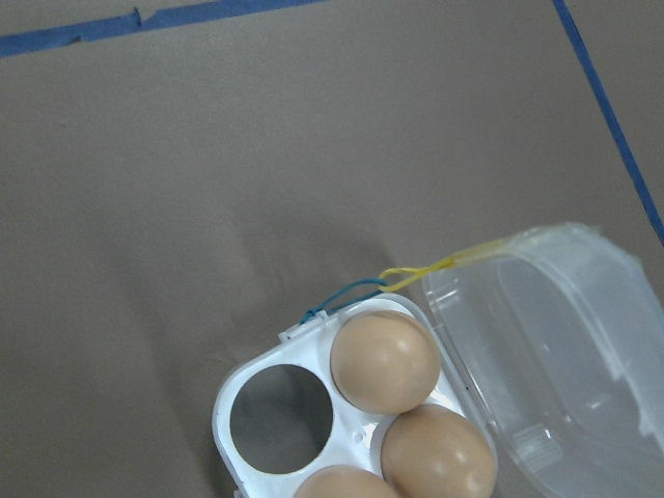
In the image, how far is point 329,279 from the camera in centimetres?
23.7

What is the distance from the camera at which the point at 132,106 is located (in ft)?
0.734

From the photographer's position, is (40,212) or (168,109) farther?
(168,109)

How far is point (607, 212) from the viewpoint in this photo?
29.6 cm

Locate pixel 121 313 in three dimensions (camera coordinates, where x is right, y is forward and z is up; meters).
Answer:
(-0.091, 0.208, -0.027)

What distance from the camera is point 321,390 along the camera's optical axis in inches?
8.32

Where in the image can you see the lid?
(550, 343)

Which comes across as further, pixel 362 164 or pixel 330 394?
pixel 362 164

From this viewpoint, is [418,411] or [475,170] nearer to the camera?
[418,411]

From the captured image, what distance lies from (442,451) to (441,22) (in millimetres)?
234

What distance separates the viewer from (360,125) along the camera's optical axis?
256mm

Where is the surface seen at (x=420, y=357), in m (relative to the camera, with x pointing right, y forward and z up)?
(0.034, 0.185, -0.040)

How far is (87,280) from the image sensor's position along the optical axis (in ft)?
0.677

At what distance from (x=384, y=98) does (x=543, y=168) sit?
0.346 ft

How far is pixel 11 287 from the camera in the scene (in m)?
0.198

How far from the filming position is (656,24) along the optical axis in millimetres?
336

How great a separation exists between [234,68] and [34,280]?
13.4 cm

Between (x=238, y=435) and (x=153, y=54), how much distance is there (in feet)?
0.593

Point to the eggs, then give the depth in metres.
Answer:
(384,359), 0.185 metres
